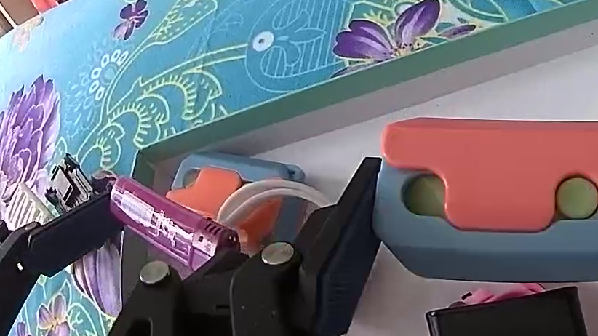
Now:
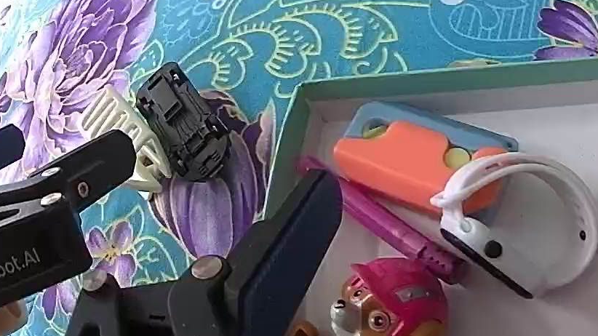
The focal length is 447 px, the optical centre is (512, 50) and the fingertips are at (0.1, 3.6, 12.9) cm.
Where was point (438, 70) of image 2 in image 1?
[235, 114]
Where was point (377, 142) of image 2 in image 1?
[192, 189]
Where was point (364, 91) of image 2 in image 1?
[186, 146]
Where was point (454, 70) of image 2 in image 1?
[247, 110]
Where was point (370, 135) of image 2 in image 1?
[188, 185]
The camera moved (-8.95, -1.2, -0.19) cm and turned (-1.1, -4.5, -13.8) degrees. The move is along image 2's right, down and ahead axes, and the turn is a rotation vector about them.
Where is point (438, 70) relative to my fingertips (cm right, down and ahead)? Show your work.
Same point in image 1: (235, 114)
Lens distortion: too large to triangulate
Depth by eye ≈ 18.5 cm
Right of the camera = (x − centre x) × depth / focal length = (438 − 512) × 18.5 / 447 = -3.1 cm
Down from the camera = (y − centre y) × depth / focal length = (70 − 50) × 18.5 / 447 = 0.8 cm
Offset = (right, down, depth) − fingertips = (-3.1, 0.8, 18.5) − (0.1, 3.6, 12.9) = (-3.2, -2.8, 5.6) cm
Would closing now pinch that exact spot? no
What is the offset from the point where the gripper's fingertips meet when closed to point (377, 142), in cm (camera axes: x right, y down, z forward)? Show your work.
Same point in image 1: (192, 189)
Lens distortion: too large to triangulate
Depth by eye ≈ 17.2 cm
Right of the camera ≈ -5.4 cm
Down from the camera ≈ 3.7 cm
Offset = (right, down, depth) − fingertips = (-5.4, 3.7, 17.2) − (0.1, 3.6, 12.9) = (-5.5, 0.1, 4.3) cm
Would closing now pinch that exact spot? no
